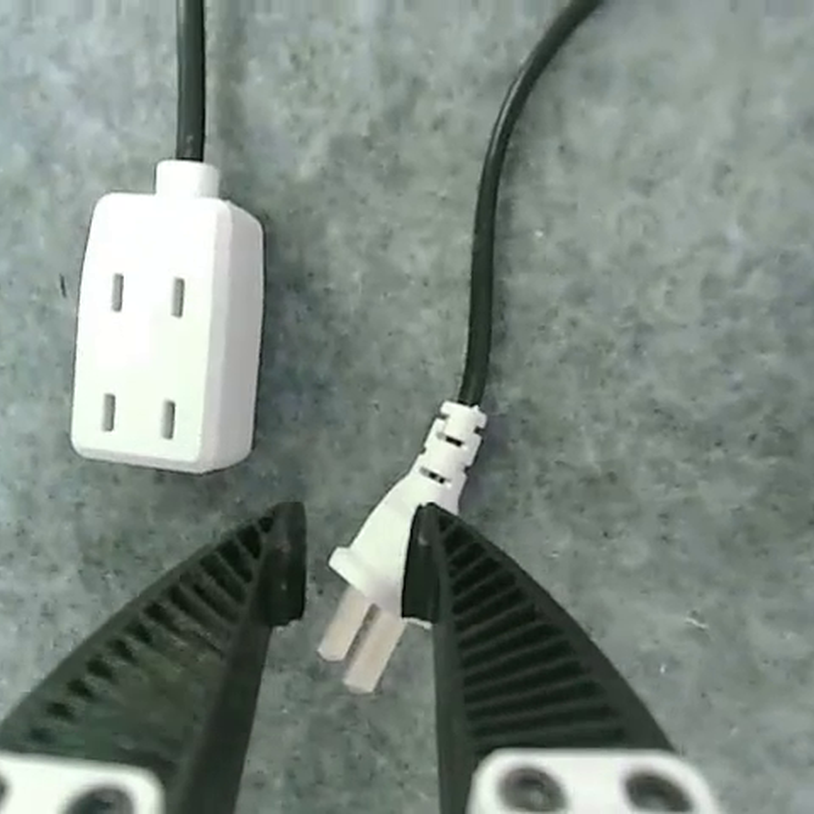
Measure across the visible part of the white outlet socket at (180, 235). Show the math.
True size ≈ 3.1 cm
Opposite edges: (90, 229), (264, 241)
Size in the image = √((264 - 90)² + (241 - 229)²) = 174 px
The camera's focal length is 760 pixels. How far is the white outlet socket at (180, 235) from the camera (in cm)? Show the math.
Distance from the camera = focal length × true size / size in the image = 760 × 3.1 / 174 = 13.5 cm
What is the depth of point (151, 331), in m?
0.14
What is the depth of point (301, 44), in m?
0.15
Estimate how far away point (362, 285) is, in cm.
14.6
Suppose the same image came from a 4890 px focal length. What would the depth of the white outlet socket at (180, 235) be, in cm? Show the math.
Distance from the camera = focal length × true size / size in the image = 4890 × 3.1 / 174 = 87.1 cm
